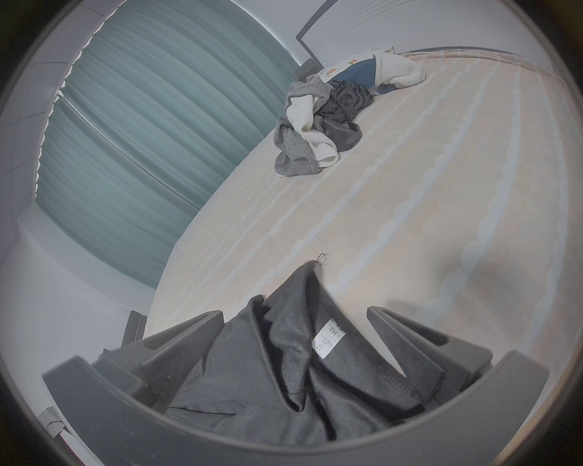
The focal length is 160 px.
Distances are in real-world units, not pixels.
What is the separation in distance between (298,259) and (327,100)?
299 millimetres

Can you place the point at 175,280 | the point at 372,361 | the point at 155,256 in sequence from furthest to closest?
the point at 155,256
the point at 175,280
the point at 372,361

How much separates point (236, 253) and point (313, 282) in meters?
0.216

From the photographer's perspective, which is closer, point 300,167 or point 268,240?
point 268,240

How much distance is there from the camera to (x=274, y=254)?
0.235m

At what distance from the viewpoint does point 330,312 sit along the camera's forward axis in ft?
0.418

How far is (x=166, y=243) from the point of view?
1606 mm

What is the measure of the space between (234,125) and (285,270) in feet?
4.947

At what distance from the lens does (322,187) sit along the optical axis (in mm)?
247

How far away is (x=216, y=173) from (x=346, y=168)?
150.0 centimetres

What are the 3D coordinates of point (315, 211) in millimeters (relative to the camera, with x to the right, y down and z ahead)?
(35, -32, 228)

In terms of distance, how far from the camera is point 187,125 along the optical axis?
1058mm

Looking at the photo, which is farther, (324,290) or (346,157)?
(346,157)

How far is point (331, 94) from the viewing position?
27.2cm

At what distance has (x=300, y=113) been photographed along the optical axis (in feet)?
0.801

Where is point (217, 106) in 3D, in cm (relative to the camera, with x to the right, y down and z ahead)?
(-64.0, -109.4, 105.3)

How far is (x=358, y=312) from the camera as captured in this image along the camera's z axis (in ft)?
0.395

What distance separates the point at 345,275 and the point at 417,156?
0.175 m

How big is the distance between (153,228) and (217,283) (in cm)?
183.0

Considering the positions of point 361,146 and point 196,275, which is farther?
point 196,275

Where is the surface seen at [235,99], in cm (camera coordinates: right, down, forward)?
(-48.7, -116.2, 106.5)

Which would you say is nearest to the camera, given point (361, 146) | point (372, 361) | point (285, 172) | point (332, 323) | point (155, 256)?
point (372, 361)

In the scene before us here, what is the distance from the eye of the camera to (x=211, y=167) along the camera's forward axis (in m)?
1.347
